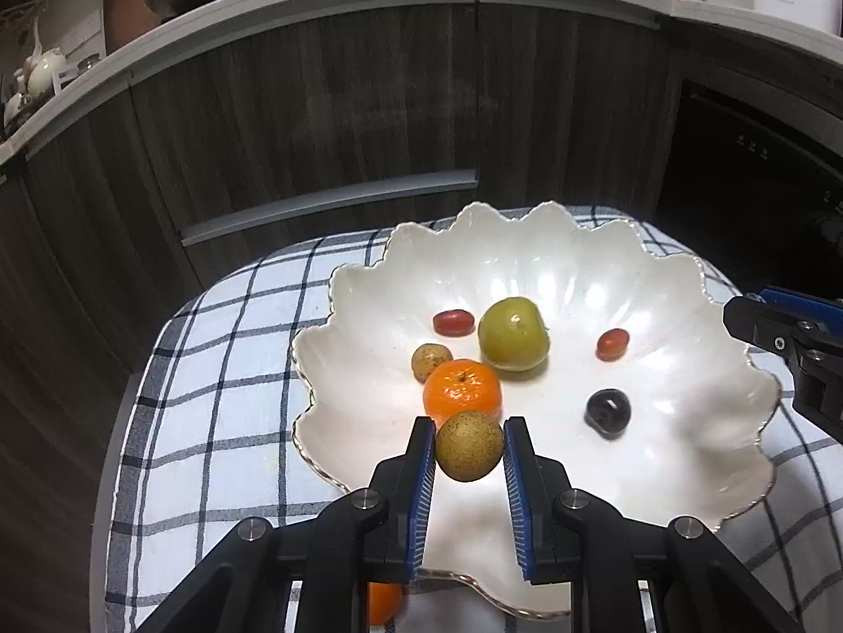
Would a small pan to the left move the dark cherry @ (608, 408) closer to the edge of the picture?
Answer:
Yes
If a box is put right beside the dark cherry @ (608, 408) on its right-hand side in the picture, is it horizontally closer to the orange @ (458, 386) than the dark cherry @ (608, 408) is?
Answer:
No
